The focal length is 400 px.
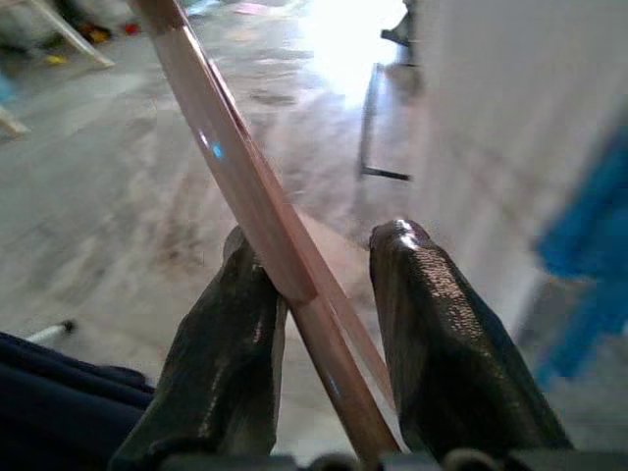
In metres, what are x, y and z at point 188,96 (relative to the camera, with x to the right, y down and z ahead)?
(-0.022, -0.024, 0.071)

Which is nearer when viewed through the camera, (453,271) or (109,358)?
(453,271)

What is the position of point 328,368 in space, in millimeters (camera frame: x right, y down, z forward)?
(3, 25, 76)

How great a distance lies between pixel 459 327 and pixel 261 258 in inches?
1.40

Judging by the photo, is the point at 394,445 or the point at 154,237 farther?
the point at 154,237

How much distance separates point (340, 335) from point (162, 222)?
111.3 centimetres

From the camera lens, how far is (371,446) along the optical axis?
0.238 ft

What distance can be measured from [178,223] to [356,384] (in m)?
1.092

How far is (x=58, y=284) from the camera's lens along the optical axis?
0.993m

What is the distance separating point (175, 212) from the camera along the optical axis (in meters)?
1.125

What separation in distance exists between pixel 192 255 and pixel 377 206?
0.503 meters

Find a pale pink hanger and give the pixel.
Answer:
(257, 201)

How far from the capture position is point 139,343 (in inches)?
34.72

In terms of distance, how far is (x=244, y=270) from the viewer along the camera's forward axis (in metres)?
0.072

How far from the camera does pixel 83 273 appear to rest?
1.010 metres

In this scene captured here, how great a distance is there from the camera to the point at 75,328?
0.915 m

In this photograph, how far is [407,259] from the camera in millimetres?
74

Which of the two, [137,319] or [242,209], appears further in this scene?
[137,319]
